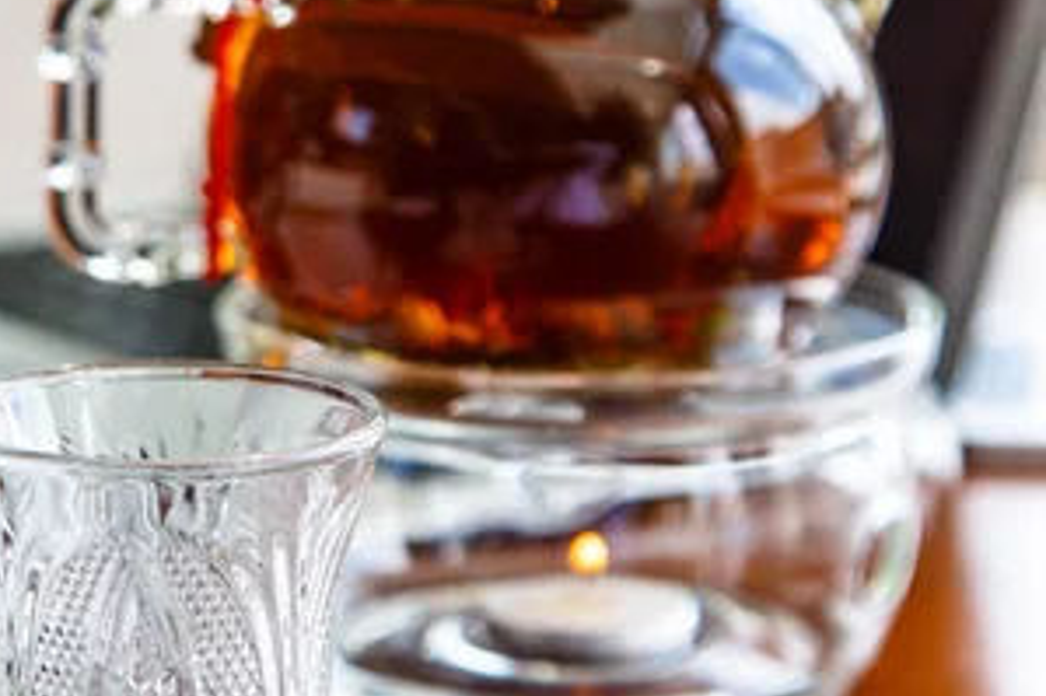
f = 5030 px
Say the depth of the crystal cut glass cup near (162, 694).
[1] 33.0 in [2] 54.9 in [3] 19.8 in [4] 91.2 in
[1] 33.0 in
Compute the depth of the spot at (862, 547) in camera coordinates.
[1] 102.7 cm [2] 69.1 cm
[1] 102.7 cm
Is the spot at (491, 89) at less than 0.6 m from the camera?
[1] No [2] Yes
[1] No
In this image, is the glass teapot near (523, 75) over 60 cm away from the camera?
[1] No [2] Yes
[2] Yes
